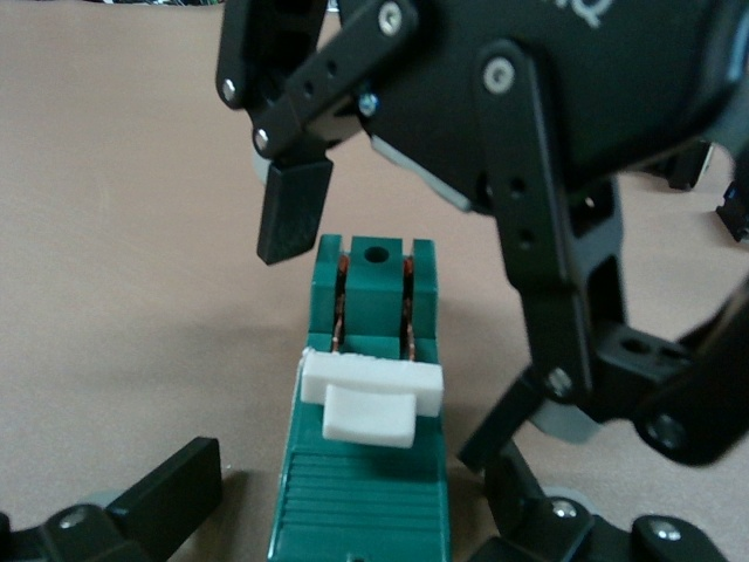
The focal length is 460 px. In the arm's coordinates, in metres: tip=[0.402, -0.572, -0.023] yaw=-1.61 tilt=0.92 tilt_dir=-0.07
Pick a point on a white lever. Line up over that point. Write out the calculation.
White lever: at (372, 399)
Going straight down, the gripper lands at: (349, 457)
Error right in the image ≈ 0.008 m
Error up in the image ≈ -0.014 m (measured parallel to the ground, though from here the point appears above the landing spot)
Image right, in the arm's axes = (cos(yaw), sin(yaw)) = (cos(-1.61), sin(-1.61)) = (-0.039, -0.999)
Image up, in the arm's axes = (-sin(yaw), cos(yaw)) = (0.999, -0.039)
Move = error right · image right + error up · image up = 0.008 · (-0.039, -0.999) + (-0.014) · (0.999, -0.039) = (-0.014, -0.007) m
Goal = tip + move = (0.402, -0.572) + (-0.014, -0.007) = (0.388, -0.579) m
Length of the move = √((-0.014)² + (-0.007)²) = 0.016 m
Already lined up (within 0.02 m)? 0.016 < 0.02, so yes
